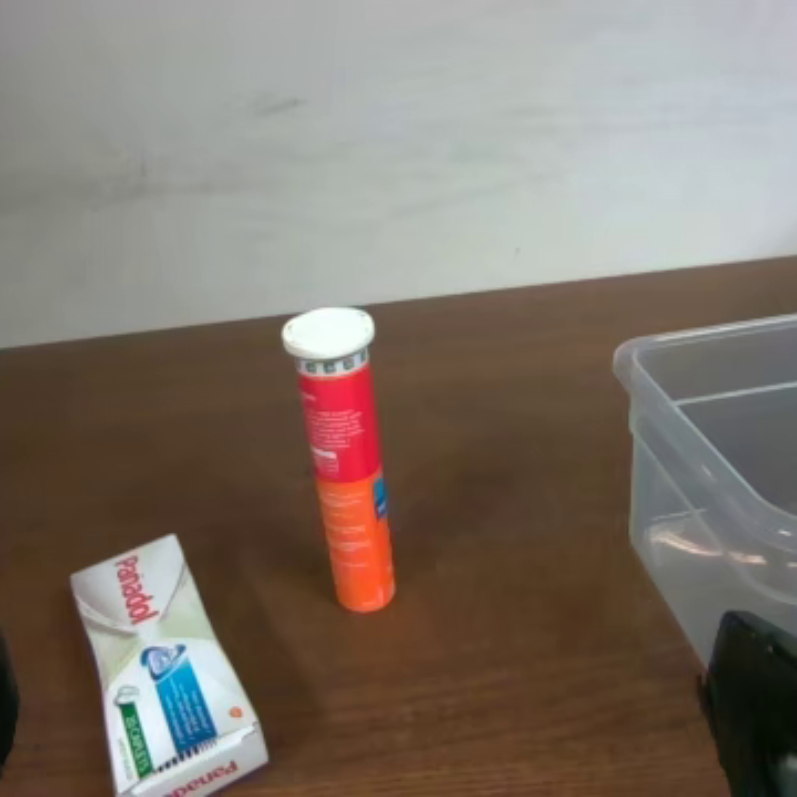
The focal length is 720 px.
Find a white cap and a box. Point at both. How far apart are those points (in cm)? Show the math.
White cap: pixel (328, 333), depth ≈ 26.7 cm
Box: pixel (180, 718), depth ≈ 25.0 cm
Gap across the image ≈ 14.5 cm
Depth gap = 26.7 - 25.0 = 1.7 cm
Straight-line distance = √(gap across the image² + depth gap²) = √(14.5² + 1.7²) = 14.6 cm
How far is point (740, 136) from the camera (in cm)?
57.7
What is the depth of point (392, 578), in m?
0.33
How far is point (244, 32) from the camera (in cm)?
52.9
